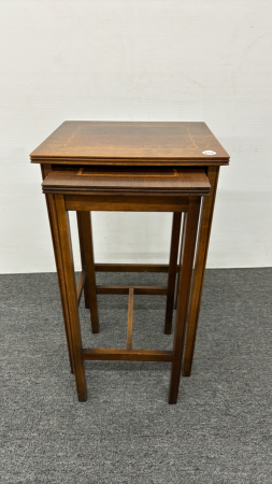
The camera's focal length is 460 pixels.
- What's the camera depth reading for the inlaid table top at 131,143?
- 110.2 cm
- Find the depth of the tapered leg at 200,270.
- 115.9 cm
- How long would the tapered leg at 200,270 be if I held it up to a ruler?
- 52.5 cm
